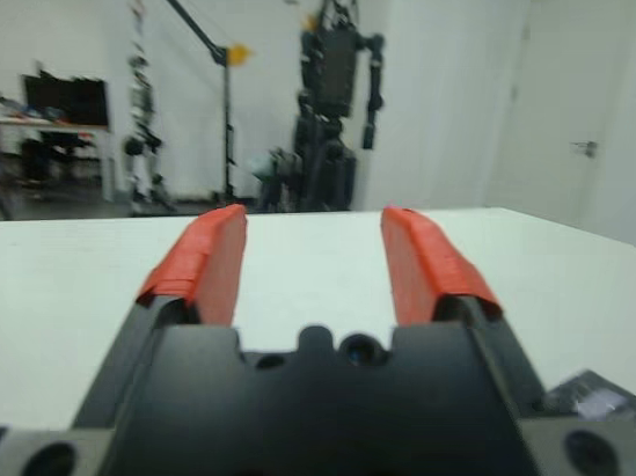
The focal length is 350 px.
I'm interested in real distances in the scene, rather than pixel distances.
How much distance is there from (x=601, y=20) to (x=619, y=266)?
233.9cm

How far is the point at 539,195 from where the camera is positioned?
8.237ft

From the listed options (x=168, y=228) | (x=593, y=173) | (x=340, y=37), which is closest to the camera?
(x=168, y=228)

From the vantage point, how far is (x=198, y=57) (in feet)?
8.58

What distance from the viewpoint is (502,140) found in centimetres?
279.0

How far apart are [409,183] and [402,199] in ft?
0.44

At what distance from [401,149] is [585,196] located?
1213mm

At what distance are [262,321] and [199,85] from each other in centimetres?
280.7

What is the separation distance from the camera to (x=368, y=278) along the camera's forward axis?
426 mm

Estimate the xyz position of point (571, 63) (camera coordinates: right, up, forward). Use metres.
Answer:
(1.635, 1.127, 2.271)

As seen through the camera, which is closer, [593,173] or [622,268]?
[622,268]

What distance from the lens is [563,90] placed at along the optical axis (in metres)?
2.33

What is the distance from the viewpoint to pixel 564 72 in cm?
231.5

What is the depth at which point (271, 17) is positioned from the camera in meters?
2.77

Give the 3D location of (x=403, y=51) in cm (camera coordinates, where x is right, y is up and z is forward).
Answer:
(58.4, 127.0, 242.3)

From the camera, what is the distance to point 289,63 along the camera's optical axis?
288.4 centimetres

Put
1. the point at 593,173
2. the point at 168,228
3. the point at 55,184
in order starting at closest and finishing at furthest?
the point at 168,228, the point at 593,173, the point at 55,184

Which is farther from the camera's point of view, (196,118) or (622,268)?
(196,118)

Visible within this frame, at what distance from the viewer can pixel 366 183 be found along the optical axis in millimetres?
2635

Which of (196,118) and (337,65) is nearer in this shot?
(337,65)

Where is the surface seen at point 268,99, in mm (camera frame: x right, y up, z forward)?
(-411, 1145, 2912)

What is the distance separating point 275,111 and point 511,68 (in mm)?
1853

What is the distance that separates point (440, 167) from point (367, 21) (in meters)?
1.18
